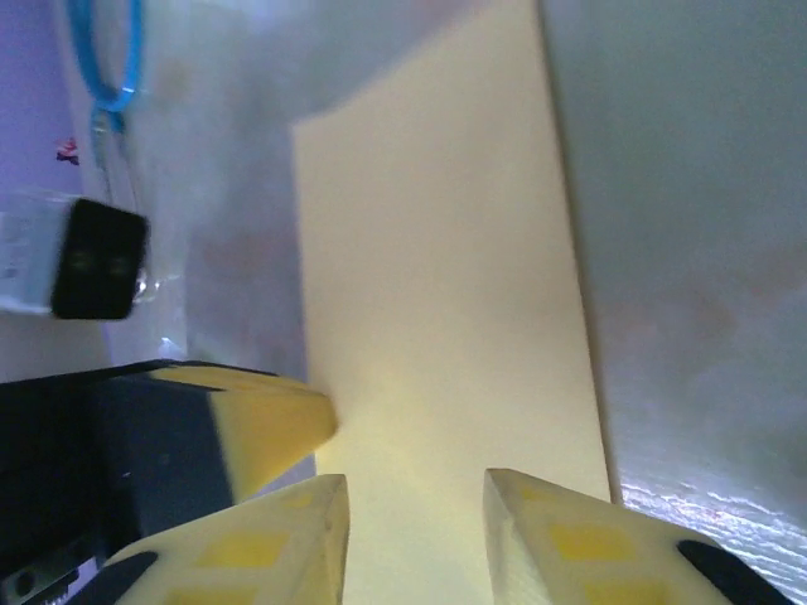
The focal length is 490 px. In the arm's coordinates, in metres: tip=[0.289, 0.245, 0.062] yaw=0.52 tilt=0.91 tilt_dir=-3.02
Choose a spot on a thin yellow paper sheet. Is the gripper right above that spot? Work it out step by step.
Thin yellow paper sheet: at (447, 327)
Spot straight below the gripper: (561, 428)
Gap right in the image ~ -0.040 m
Gap up in the image ~ 0.021 m
Image right, in the arm's axes = (cos(yaw), sin(yaw)) = (cos(0.52), sin(0.52)) = (0.868, 0.497)
Image up, in the arm's axes = (-sin(yaw), cos(yaw)) = (-0.497, 0.868)
Move = gap right * image right + gap up * image up = -0.040 * (0.868, 0.497) + 0.021 * (-0.497, 0.868) = (-0.045, -0.002) m
Target = tip + move = (0.289, 0.245) + (-0.045, -0.002) = (0.244, 0.243) m
Length of the move = sqrt((-0.045)**2 + (-0.002)**2) = 0.045 m
Lined up (within 0.02 m)? 0.045 >= 0.02, so no
